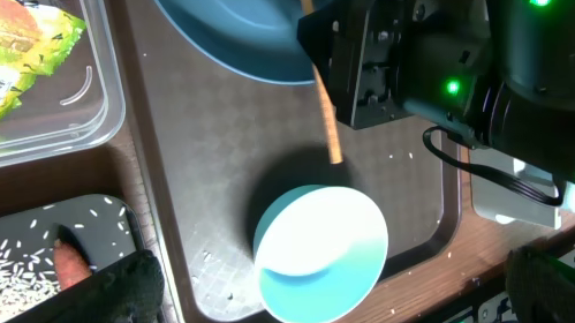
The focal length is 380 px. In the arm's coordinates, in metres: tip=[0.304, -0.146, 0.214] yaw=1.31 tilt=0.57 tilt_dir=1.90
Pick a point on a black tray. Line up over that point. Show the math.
Black tray: at (229, 129)
Going straight down, the gripper lands at: (194, 139)
Error right in the picture ≈ 0.027 m
Error up in the picture ≈ 0.006 m
Picture right, in the arm's axes = (cos(yaw), sin(yaw)) = (cos(1.31), sin(1.31)) = (0.258, 0.966)
Picture up, in the arm's axes = (-sin(yaw), cos(yaw)) = (-0.966, 0.258)
Move = error right × picture right + error up × picture up = 0.027 × (0.258, 0.966) + 0.006 × (-0.966, 0.258) = (0.001, 0.028) m
Target = tip + move = (0.304, -0.146) + (0.001, 0.028) = (0.305, -0.118) m
Length of the move = √(0.001² + 0.028²) = 0.028 m
Lined up before moving (within 0.02 m)? 0.028 ≥ 0.02, so no
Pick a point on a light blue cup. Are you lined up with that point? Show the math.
Light blue cup: at (311, 294)
Going straight down, the gripper lands at: (194, 139)
Error right in the picture ≈ 0.091 m
Error up in the picture ≈ -0.143 m
Picture right, in the arm's axes = (cos(yaw), sin(yaw)) = (cos(1.31), sin(1.31)) = (0.258, 0.966)
Picture up, in the arm's axes = (-sin(yaw), cos(yaw)) = (-0.966, 0.258)
Move = error right × picture right + error up × picture up = 0.091 × (0.258, 0.966) + (-0.143) × (-0.966, 0.258) = (0.162, 0.051) m
Target = tip + move = (0.304, -0.146) + (0.162, 0.051) = (0.466, -0.095) m
Length of the move = √(0.162² + 0.051²) = 0.170 m
Lined up (within 0.02 m)? 0.170 ≥ 0.02, so no
